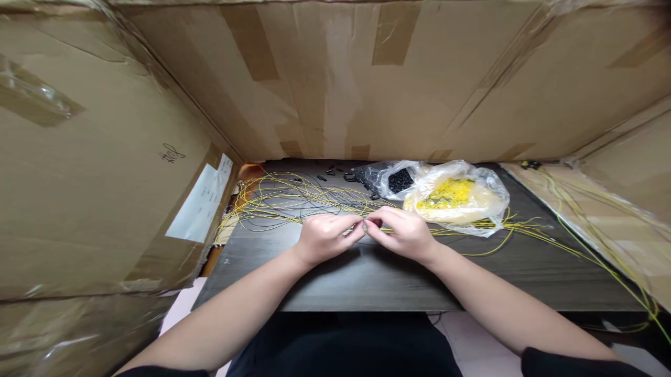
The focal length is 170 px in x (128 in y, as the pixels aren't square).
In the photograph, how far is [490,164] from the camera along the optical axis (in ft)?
1.774

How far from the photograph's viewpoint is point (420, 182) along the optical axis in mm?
418

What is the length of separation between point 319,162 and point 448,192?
1.298 feet

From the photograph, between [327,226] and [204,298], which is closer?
[327,226]

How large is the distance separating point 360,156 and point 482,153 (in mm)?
387

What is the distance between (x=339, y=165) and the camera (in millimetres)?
538

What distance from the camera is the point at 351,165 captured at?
541mm

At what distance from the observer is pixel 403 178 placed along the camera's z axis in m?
0.476

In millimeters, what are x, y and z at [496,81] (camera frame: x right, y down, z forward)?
(295, -267, 310)

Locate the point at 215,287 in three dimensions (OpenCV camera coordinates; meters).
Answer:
(-0.221, 0.235, 0.294)

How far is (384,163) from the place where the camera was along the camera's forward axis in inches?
19.67

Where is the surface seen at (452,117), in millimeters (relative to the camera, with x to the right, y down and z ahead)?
(263, -220, 384)

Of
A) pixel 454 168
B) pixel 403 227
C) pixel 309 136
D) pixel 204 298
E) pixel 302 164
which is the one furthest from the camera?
pixel 302 164

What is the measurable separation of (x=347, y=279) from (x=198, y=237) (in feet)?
1.021

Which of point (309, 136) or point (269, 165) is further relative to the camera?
point (269, 165)

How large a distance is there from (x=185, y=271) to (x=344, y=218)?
321mm

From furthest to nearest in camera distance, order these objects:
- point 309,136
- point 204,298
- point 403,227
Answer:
point 309,136, point 204,298, point 403,227

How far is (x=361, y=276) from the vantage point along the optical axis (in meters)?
0.297

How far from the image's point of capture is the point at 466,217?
0.358 meters

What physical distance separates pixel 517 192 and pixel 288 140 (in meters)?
0.677

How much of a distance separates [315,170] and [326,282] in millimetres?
377

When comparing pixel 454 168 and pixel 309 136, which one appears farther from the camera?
pixel 309 136

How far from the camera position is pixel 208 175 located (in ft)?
1.229
